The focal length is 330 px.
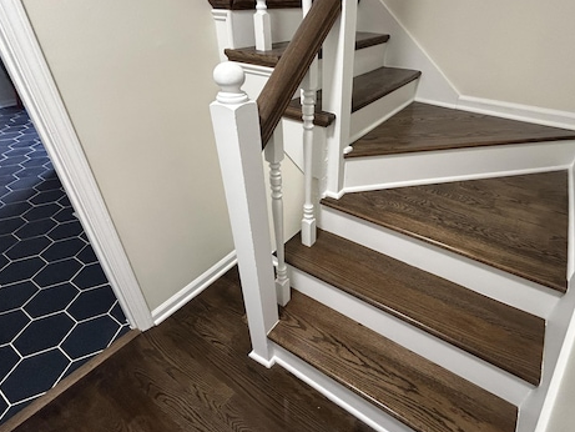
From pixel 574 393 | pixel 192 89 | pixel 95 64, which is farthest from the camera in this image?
pixel 192 89

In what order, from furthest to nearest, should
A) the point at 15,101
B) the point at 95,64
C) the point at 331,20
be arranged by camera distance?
the point at 15,101 > the point at 95,64 > the point at 331,20

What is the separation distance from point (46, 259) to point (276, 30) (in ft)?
5.82

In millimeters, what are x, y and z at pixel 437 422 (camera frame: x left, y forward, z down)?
(-443, 927, 602)

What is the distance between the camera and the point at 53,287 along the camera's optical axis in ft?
6.08

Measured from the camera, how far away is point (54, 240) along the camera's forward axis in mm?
2200

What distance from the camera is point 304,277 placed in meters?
1.28

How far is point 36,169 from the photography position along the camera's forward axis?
10.0ft

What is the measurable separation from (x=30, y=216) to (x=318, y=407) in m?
2.30

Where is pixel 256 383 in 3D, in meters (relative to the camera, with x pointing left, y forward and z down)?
(0.10, 1.28, 0.63)

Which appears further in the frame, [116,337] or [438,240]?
[116,337]

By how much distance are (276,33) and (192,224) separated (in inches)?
37.9

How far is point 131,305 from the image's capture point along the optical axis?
4.86 feet

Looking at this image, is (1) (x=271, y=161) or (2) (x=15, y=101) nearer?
(1) (x=271, y=161)

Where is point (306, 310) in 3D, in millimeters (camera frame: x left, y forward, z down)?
(-83, 1280, 361)

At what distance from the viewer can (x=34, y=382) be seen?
142 cm

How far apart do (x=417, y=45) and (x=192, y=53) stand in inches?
46.2

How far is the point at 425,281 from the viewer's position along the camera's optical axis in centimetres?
113

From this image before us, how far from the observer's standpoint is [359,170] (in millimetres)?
1301

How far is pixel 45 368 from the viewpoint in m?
1.47

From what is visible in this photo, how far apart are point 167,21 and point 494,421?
1.70 meters

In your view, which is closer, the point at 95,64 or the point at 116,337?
the point at 95,64

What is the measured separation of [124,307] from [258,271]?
0.77m
